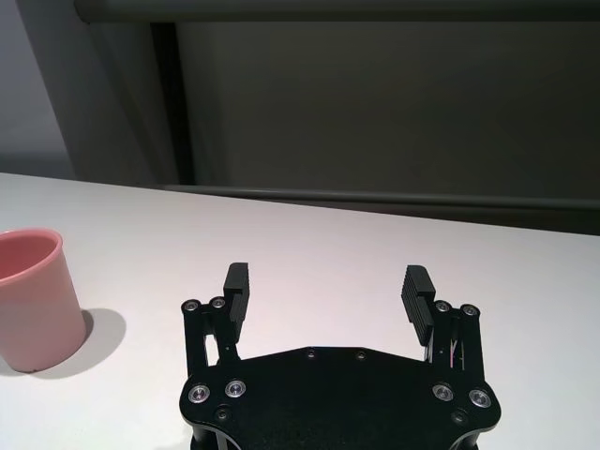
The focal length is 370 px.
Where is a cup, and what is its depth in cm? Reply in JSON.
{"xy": [42, 325], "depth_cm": 24.4}
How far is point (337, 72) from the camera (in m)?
0.818
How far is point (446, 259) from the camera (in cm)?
37.2
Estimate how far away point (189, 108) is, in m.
0.920
